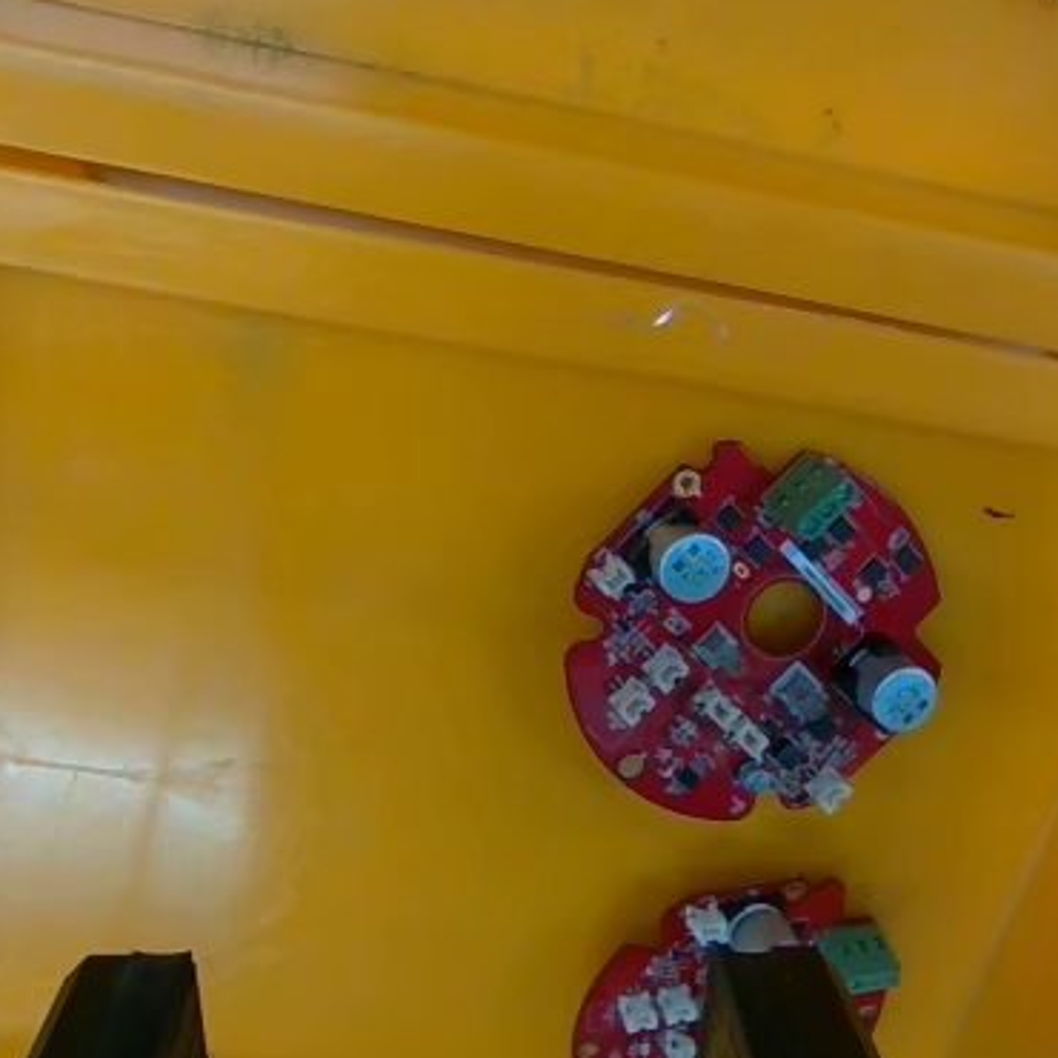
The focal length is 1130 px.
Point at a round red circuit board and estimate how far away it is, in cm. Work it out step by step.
Position in the image: (673, 684)
Opposite edges: (620, 776), (889, 499)
Size in pixels = √((889 − 620)² + (776 − 499)²) = 386 px
Real size ≈ 9.1 cm
Depth = focal length × real size ÷ size in pixels = 1130 × 9.1 ÷ 386 = 26.6 cm
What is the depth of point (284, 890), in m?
0.294
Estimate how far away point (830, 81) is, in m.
0.230
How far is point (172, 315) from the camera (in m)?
0.241
